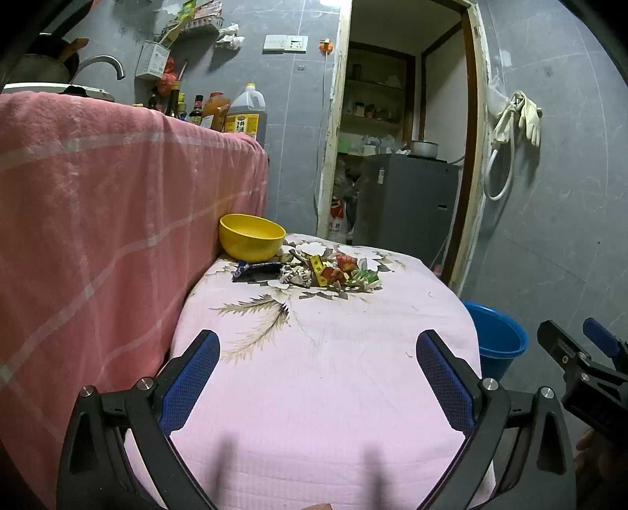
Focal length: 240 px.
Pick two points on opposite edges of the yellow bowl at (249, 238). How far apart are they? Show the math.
True size ≈ 12.2 cm
Edge pixels: (218, 232), (280, 245)
Size in the image = √((280 − 218)² + (245 − 232)²) = 63 px
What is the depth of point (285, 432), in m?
0.166
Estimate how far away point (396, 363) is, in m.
0.249
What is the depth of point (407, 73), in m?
1.634
